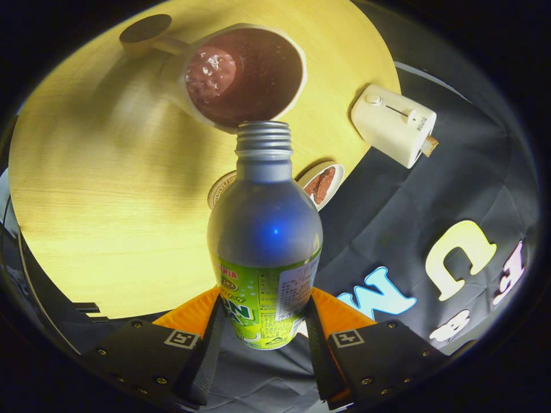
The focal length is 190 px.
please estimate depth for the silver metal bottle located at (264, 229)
3.1 inches.
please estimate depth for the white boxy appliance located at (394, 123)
11.0 inches.
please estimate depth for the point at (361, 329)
2.6 inches.
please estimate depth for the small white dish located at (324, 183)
19.2 inches.
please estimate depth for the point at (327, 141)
15.0 inches.
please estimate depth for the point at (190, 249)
14.3 inches.
